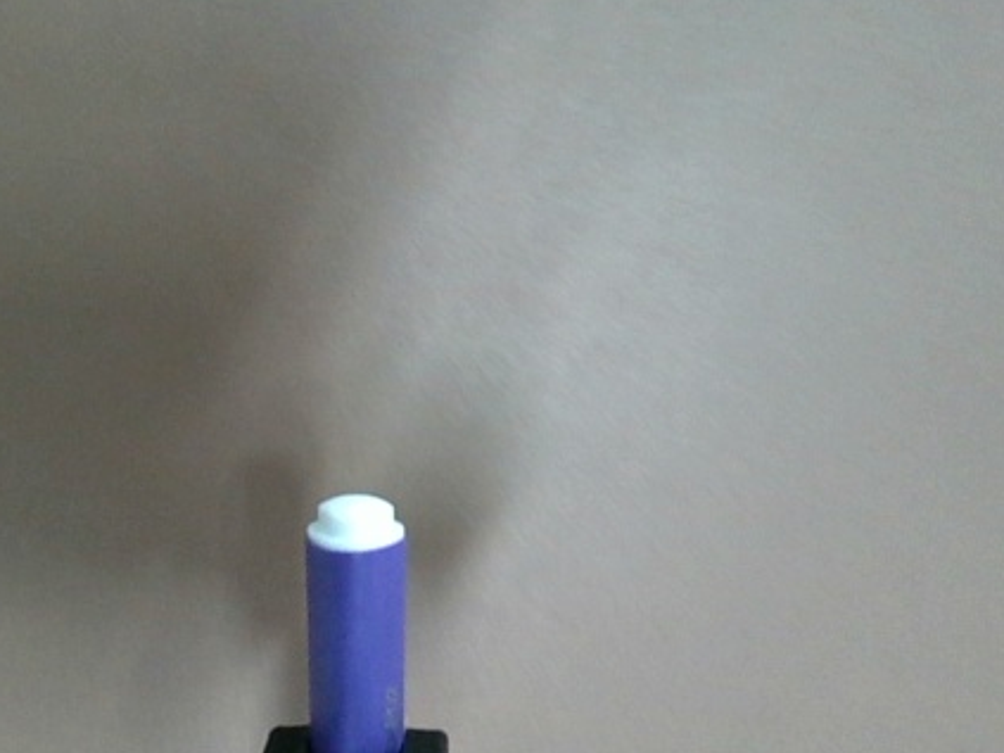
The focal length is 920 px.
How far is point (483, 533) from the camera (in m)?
0.196
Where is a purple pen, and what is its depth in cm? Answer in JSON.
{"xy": [354, 538], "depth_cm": 13.8}
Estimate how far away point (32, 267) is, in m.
0.177
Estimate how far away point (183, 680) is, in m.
0.199
